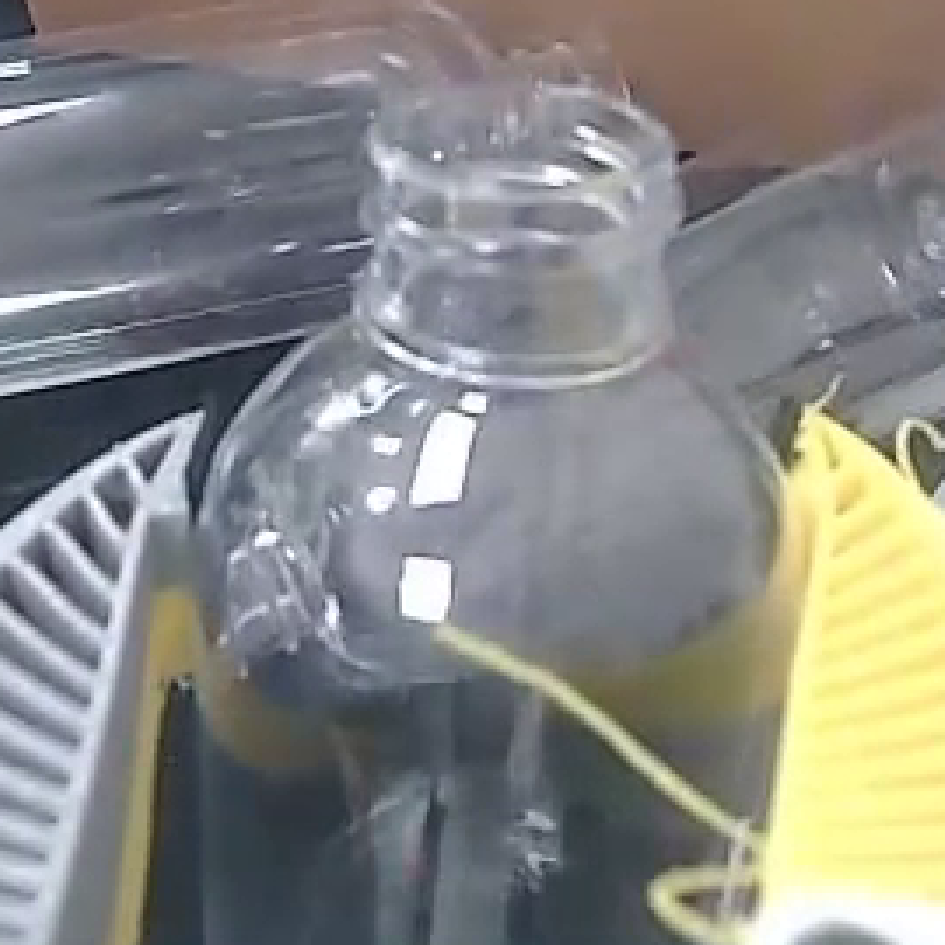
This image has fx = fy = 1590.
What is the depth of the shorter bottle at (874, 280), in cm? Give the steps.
True size ≈ 3.4 cm
Endpoints: (827, 157), (925, 415)
Size in pixels = √((925 - 827)² + (415 - 157)²) = 276 px
Depth = focal length · true size / size in pixels = 1590 · 3.4 / 276 = 19.6 cm
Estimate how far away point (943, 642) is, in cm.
10.3
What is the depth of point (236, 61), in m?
0.191
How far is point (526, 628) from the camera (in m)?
0.105
